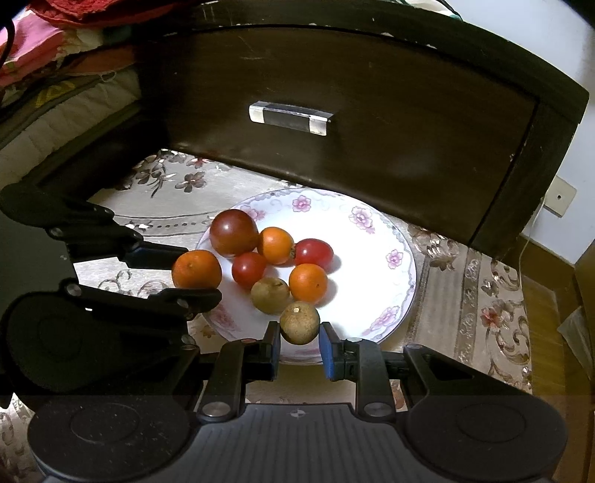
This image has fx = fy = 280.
Quick one: is the large dark tomato at (233, 232) under 7 centimetres wide? Return a boolean.
Answer:
true
Is the small brown fruit at (299, 322) nearer to the camera than the patterned cloth at (465, 297), or the other way round? Use a full sentence.
Answer:
Between the patterned cloth at (465, 297) and the small brown fruit at (299, 322), the lens is nearest to the small brown fruit.
